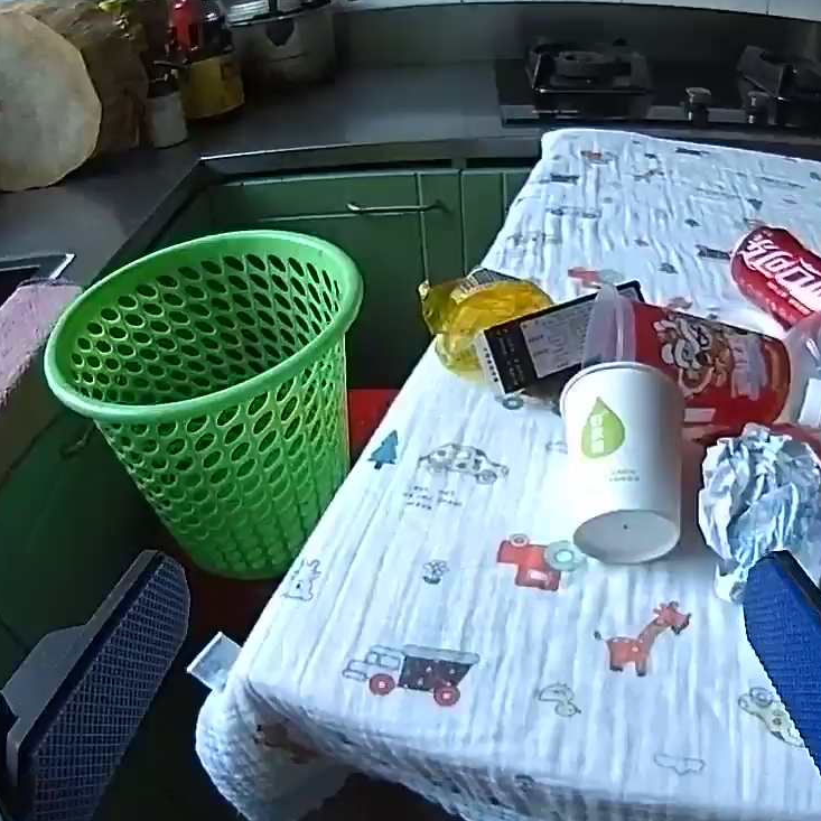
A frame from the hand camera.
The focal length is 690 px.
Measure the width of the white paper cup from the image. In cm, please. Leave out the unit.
6

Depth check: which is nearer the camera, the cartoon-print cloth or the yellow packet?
cartoon-print cloth

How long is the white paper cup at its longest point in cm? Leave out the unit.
10

